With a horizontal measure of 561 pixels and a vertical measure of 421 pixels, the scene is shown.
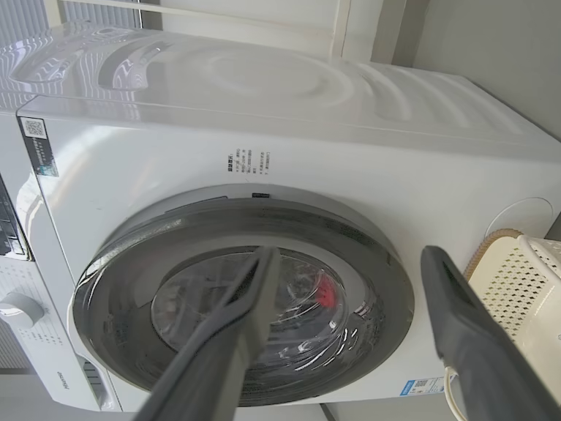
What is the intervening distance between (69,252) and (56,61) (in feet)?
0.87

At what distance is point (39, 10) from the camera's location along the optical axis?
1343 millimetres

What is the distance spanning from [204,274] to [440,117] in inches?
16.72

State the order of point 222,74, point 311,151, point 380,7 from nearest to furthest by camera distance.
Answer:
point 311,151, point 222,74, point 380,7

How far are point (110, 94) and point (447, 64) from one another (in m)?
0.83

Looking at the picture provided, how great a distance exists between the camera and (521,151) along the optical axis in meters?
0.44

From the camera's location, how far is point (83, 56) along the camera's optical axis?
579mm

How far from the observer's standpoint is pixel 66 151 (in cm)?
42.3

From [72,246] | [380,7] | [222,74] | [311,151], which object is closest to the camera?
[311,151]

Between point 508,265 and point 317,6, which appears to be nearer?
point 508,265

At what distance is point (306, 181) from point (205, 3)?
112.2 centimetres

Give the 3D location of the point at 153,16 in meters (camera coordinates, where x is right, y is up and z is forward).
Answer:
(-0.437, 0.673, 1.345)

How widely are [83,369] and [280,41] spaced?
1.18 m

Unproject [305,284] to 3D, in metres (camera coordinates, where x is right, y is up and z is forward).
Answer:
(0.045, -0.137, 0.657)

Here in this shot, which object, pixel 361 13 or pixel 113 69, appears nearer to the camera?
pixel 113 69

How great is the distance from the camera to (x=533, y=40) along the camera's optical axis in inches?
23.38

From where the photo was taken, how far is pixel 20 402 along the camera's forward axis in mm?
2072

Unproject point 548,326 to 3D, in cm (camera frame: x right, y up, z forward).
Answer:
(43.6, -19.1, 51.4)

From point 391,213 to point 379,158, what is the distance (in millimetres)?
88

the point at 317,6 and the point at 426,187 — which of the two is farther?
the point at 317,6

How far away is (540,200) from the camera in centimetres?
46.7

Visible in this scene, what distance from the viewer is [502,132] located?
0.50 meters

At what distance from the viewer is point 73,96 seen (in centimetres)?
44.1
